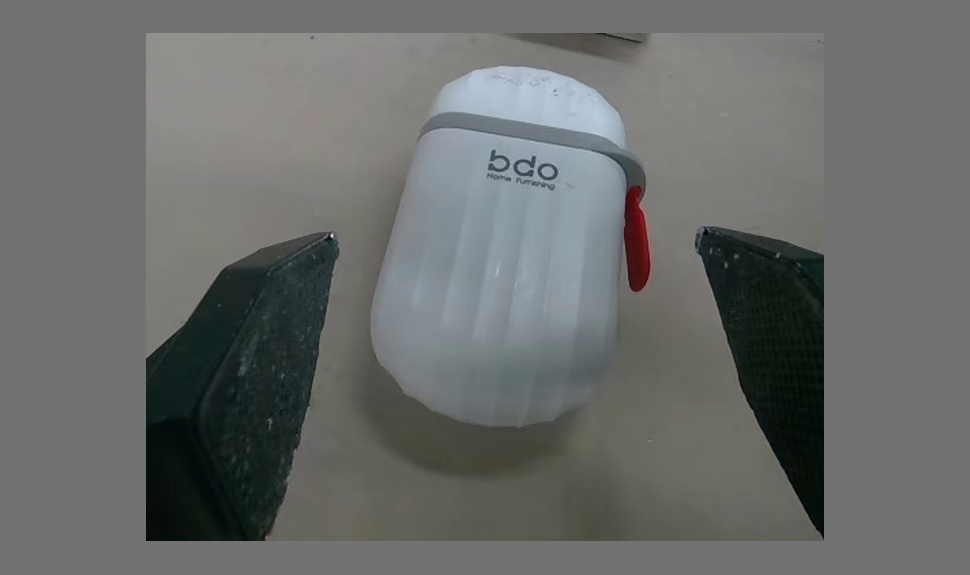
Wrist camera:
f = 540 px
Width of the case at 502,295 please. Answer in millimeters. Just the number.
70

